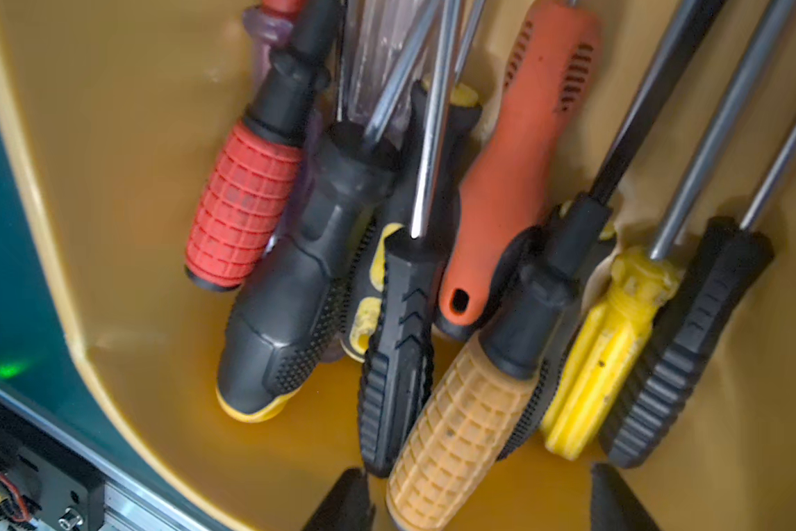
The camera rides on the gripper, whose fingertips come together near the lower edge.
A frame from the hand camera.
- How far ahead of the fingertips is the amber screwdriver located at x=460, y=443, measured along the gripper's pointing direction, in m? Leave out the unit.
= 0.018
